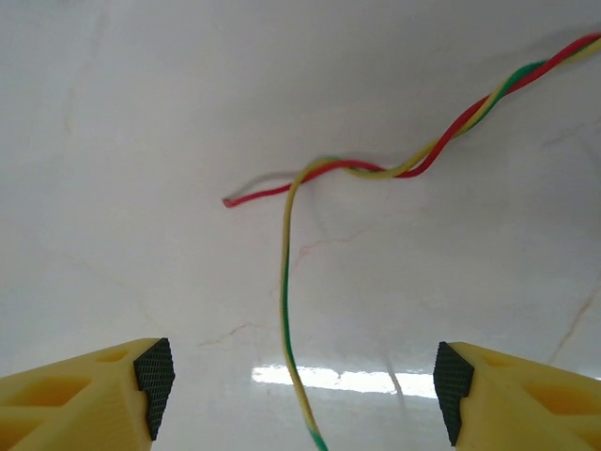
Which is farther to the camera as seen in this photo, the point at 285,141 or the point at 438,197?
the point at 285,141

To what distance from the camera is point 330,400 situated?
0.170 meters

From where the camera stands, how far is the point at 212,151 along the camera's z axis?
17.8 cm

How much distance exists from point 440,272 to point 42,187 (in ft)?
0.780

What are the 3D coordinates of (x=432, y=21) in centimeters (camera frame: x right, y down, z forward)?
(4.9, -7.5, 13.4)

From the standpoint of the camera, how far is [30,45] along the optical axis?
218mm

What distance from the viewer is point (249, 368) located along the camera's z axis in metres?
0.186

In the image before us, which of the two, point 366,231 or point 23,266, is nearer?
point 366,231

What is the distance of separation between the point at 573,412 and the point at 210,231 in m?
0.154

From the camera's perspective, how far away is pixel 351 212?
6.11 inches

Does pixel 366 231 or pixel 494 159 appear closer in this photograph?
pixel 494 159

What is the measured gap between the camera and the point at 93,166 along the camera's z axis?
0.211 metres

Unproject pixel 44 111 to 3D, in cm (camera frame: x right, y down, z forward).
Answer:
(-15.4, -6.9, 22.1)

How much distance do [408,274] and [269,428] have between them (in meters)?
0.109

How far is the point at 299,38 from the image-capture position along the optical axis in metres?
0.154

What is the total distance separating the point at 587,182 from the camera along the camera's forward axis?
0.122 m

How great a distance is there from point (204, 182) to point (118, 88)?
0.073 metres

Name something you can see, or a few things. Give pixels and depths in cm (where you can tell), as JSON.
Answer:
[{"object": "white table", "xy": [140, 141], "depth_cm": 19.5}, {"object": "green-yellow strand", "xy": [285, 282]}]
